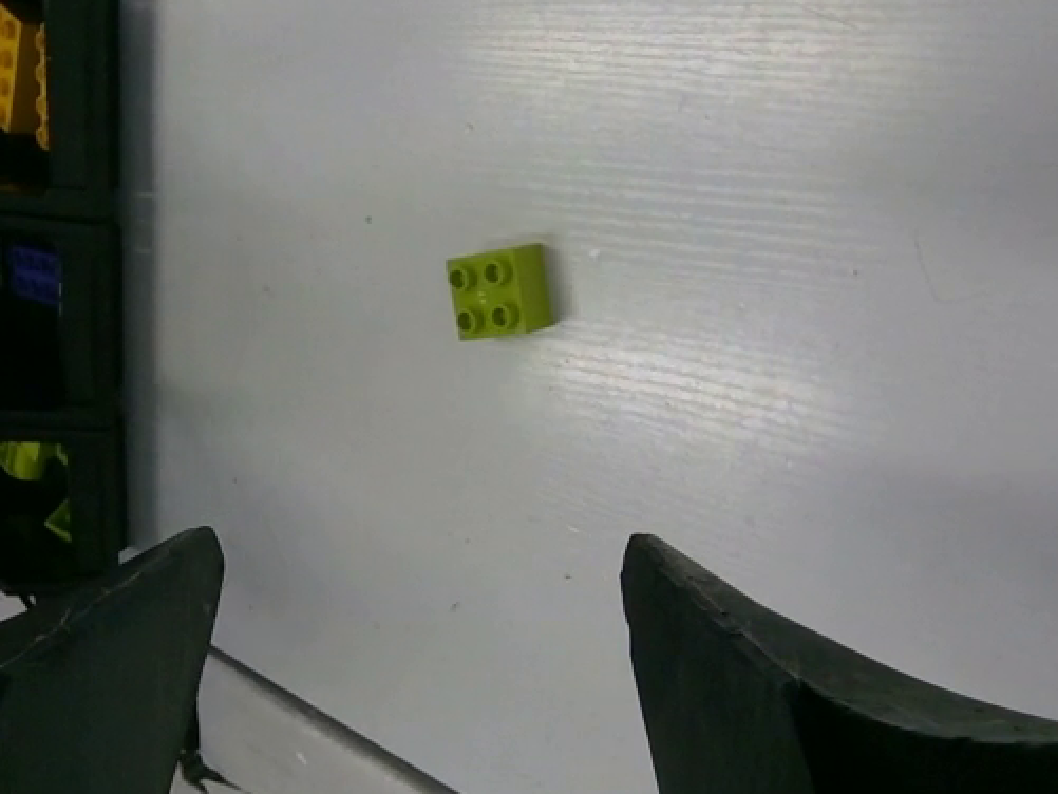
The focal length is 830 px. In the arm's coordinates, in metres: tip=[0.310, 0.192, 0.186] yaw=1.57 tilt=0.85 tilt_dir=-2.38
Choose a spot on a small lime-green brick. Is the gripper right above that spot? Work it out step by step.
Small lime-green brick: pixel (499, 288)
Where the gripper would land: (754, 384)
Error right in the picture ≈ -0.088 m
Error up in the picture ≈ 0.028 m
Picture right, in the arm's axes = (cos(yaw), sin(yaw)) = (cos(1.57), sin(1.57)) = (0.001, 1.000)
Picture up, in the arm's axes = (-sin(yaw), cos(yaw)) = (-1.000, 0.001)
Move = error right × picture right + error up × picture up = -0.088 × (0.001, 1.000) + 0.028 × (-1.000, 0.001) = (-0.028, -0.088) m
New position = tip + move = (0.310, 0.192) + (-0.028, -0.088) = (0.282, 0.104) m
Length of the move = √((-0.028)² + (-0.088)²) = 0.092 m
Lined up (within 0.02 m)? 0.092 ≥ 0.02, so no
